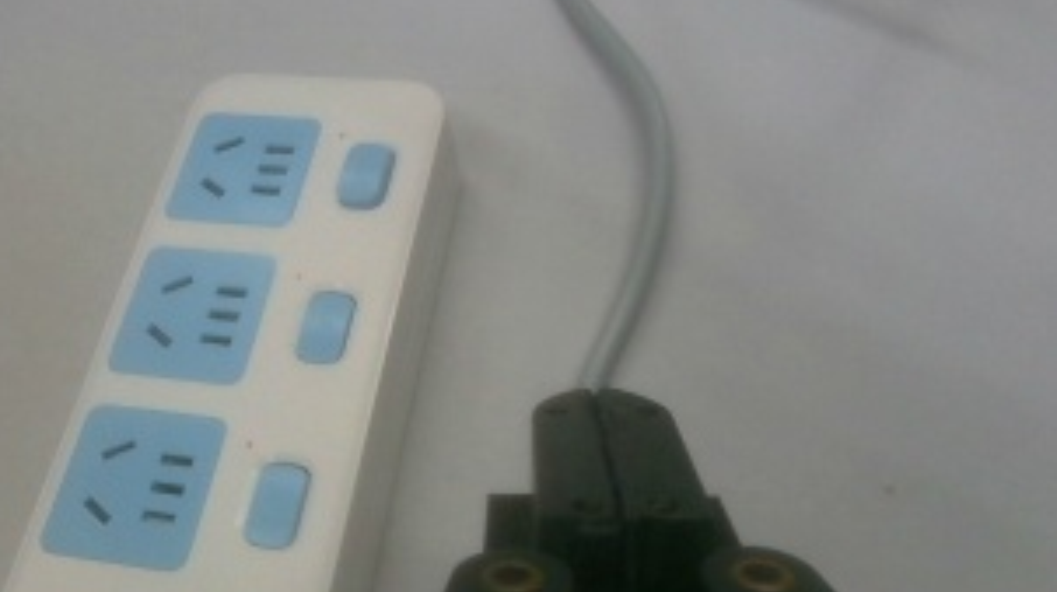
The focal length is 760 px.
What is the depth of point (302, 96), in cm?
20.1
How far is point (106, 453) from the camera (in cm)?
16.7
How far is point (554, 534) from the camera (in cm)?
8.0
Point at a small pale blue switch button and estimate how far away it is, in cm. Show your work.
Pixel: (285, 481)
Edges: (266, 548), (287, 463)
Size in the image = √((287 − 266)² + (548 − 463)²) = 88 px
Actual size ≈ 1.8 cm
Distance = focal length × actual size / size in the image = 760 × 1.8 / 88 = 15.5 cm
